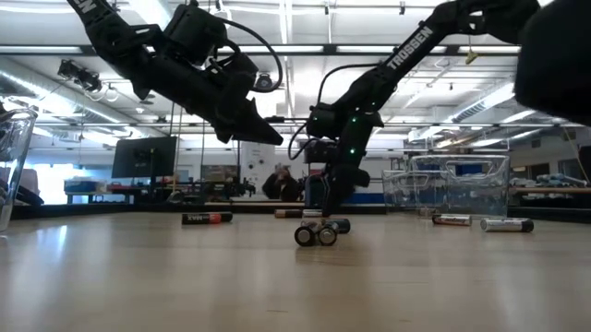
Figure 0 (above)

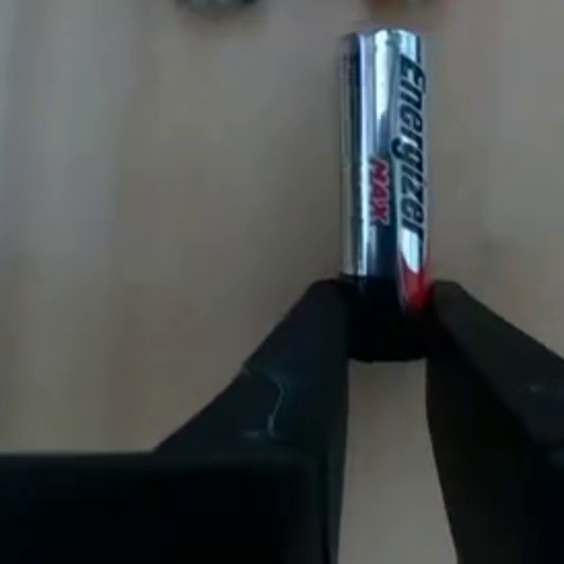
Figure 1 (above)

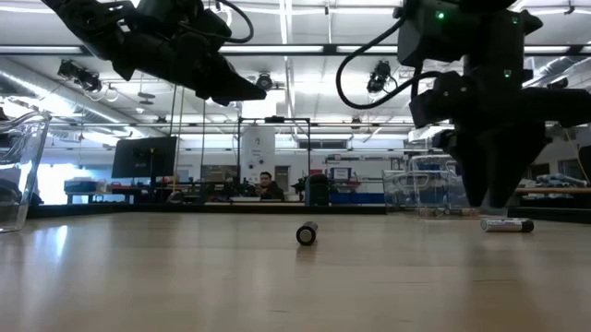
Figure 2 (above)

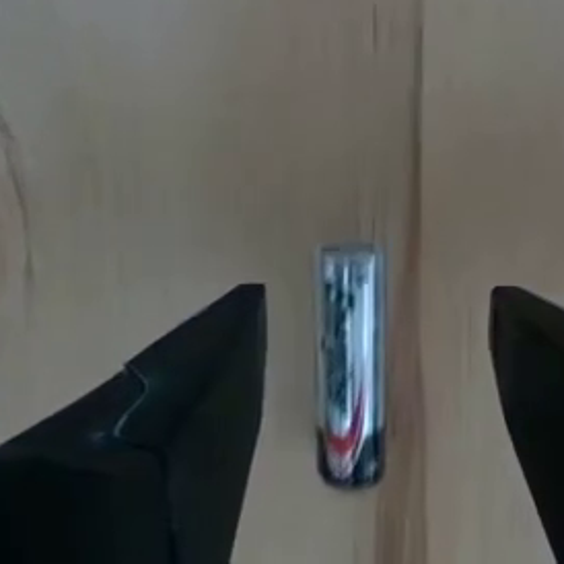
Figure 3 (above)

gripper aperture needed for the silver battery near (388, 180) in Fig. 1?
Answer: 11 millimetres
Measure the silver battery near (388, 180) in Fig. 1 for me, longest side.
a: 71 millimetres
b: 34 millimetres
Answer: b
